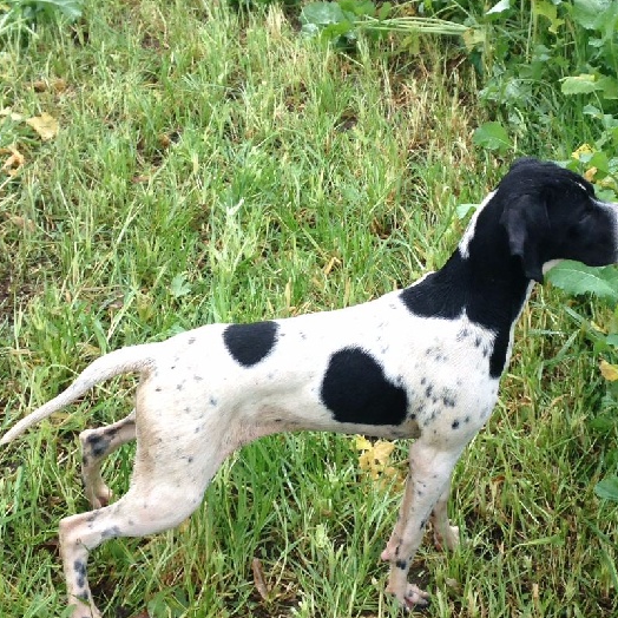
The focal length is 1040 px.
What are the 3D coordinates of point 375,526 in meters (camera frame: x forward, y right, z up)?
(3.60, 0.23, -0.75)

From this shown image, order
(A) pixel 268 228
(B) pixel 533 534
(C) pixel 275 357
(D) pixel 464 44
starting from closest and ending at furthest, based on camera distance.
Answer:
(C) pixel 275 357 < (B) pixel 533 534 < (A) pixel 268 228 < (D) pixel 464 44

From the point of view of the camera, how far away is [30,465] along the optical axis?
3.67 meters

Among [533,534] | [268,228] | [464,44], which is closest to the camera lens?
[533,534]

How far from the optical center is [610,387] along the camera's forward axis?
12.9 feet

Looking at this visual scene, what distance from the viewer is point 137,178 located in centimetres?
519

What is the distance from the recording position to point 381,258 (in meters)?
4.62

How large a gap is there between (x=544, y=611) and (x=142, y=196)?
271 centimetres

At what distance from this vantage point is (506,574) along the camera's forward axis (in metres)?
3.47

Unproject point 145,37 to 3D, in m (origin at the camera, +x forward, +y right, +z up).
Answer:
(6.30, -0.98, 1.63)

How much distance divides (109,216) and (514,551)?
2471 millimetres

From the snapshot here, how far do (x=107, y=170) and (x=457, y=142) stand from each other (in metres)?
1.74

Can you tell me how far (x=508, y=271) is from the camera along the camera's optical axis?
3.05m

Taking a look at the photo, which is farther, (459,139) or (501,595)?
(459,139)

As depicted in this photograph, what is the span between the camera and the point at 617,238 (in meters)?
3.11

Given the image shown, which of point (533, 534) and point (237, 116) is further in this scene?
point (237, 116)

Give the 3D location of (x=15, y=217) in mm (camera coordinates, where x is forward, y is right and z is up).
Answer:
(4919, -1373, 428)

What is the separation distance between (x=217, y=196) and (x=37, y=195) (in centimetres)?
86

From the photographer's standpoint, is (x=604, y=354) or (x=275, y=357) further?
(x=604, y=354)

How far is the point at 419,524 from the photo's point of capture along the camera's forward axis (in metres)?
3.22

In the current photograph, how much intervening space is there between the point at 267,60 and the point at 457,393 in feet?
10.8

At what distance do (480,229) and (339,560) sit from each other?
47.5 inches

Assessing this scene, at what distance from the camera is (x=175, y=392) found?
298 cm
